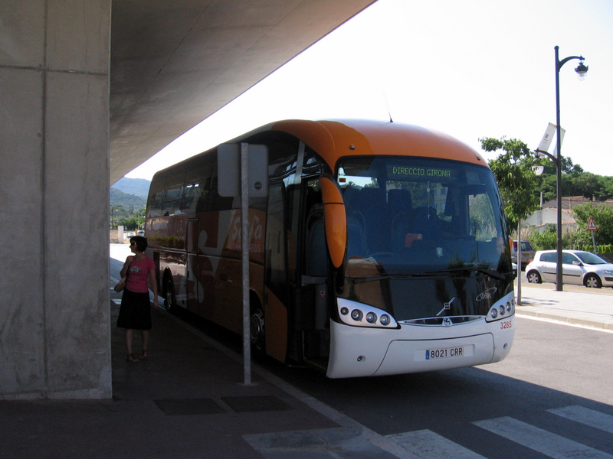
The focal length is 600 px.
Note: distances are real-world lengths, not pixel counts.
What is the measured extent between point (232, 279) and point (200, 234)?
7.37 ft

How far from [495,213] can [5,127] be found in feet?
18.3

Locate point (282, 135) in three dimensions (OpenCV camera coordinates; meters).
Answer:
(-0.34, -1.32, 8.30)

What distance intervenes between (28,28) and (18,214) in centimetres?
183

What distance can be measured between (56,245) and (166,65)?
9608mm

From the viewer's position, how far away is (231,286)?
31.8 ft

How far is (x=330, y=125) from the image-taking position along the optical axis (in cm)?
734

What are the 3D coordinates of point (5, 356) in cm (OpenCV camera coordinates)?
(-293, 124, 582)

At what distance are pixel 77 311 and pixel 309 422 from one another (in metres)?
2.57

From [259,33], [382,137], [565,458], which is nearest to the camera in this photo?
[565,458]

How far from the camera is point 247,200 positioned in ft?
23.5

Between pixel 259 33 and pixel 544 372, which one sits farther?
pixel 259 33

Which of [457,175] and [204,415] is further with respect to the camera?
[457,175]

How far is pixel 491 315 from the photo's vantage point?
23.3 ft

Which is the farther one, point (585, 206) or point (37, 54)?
point (585, 206)

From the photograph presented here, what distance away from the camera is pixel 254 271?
8.68 meters

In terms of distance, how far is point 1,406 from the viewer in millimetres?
5660

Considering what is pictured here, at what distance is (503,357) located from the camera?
7.32 m

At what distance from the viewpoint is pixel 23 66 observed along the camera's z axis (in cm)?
585

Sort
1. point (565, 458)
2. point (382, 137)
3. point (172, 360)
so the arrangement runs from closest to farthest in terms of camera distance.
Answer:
1. point (565, 458)
2. point (382, 137)
3. point (172, 360)

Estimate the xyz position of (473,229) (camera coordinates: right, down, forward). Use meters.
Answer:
(2.01, 0.00, 7.19)

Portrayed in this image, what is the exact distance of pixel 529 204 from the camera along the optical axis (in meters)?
17.0

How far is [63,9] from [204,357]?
17.0ft
